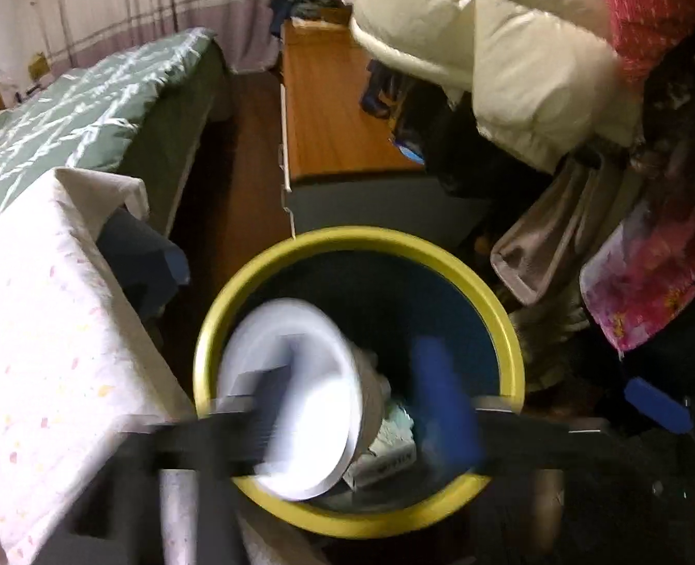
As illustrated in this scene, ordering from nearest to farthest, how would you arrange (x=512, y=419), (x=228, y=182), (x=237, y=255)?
(x=512, y=419), (x=237, y=255), (x=228, y=182)

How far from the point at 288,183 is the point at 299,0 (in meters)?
1.682

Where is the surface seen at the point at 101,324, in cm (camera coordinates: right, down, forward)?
(-15.9, 3.0, 15.9)

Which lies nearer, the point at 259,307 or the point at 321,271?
the point at 259,307

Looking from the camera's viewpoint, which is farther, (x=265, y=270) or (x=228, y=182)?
(x=228, y=182)

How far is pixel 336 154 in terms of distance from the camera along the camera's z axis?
551 millimetres

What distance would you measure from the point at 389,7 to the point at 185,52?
1386 millimetres

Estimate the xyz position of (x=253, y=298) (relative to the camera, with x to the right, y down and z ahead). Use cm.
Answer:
(-7.6, 1.3, 24.9)

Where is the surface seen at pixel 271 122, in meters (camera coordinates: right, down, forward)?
(-0.480, -0.984, 1.757)

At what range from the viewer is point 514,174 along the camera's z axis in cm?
33.2

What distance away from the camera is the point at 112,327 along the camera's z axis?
164mm

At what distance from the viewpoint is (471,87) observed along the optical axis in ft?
0.775

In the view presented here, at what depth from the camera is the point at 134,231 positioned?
0.357m

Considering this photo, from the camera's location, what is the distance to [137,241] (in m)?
0.368

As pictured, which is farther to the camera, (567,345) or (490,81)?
(567,345)

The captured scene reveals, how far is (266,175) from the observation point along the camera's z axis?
1459mm

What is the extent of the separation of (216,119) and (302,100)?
1488mm

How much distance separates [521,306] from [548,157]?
0.247m

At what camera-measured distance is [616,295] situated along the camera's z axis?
0.205 meters

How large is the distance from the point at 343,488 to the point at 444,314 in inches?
7.76

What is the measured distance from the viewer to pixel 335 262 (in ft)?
0.921

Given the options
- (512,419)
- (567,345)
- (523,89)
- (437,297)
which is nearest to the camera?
(512,419)

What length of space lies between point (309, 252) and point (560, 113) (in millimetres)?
229
